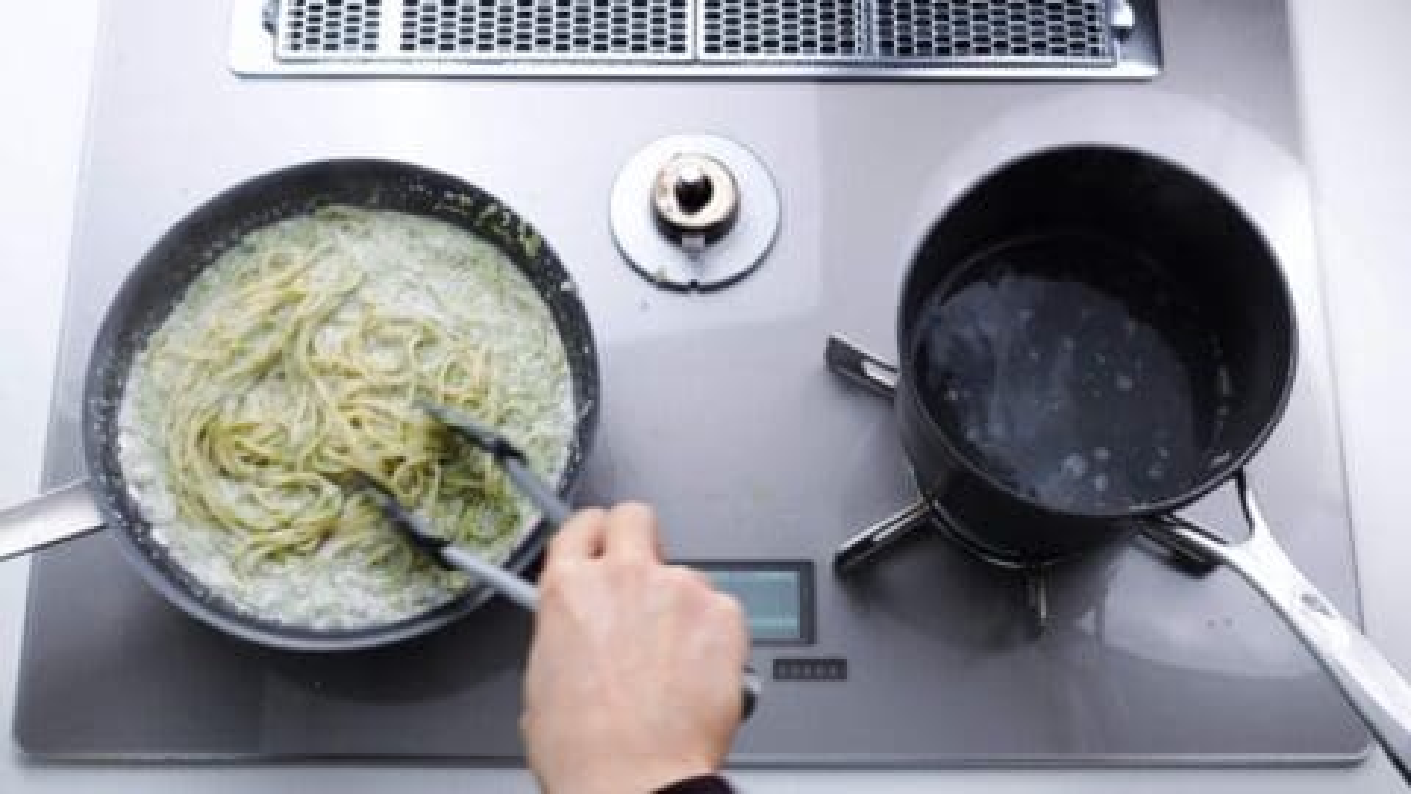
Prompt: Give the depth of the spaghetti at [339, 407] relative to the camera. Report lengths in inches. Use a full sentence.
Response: The estimated depth of the spaghetti at [339, 407] from the camera is 39.2 in.

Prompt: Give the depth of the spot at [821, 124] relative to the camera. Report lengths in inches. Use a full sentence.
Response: The estimated depth of the spot at [821, 124] from the camera is 42.9 in.

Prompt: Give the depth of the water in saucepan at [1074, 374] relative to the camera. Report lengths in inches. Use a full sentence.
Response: The estimated depth of the water in saucepan at [1074, 374] from the camera is 38.3 in.

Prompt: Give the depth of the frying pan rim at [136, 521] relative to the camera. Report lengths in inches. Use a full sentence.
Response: The estimated depth of the frying pan rim at [136, 521] from the camera is 37.6 in.

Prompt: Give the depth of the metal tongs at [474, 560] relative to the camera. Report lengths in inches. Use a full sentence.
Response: The estimated depth of the metal tongs at [474, 560] from the camera is 36.5 in.

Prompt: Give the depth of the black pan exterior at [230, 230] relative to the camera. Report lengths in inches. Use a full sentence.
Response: The estimated depth of the black pan exterior at [230, 230] from the camera is 39.6 in.

